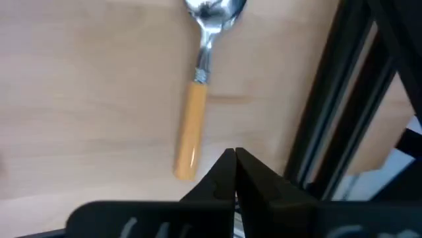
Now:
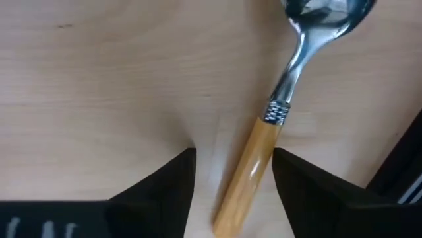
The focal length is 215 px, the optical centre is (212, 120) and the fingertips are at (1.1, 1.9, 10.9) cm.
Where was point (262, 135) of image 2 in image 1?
[194, 92]
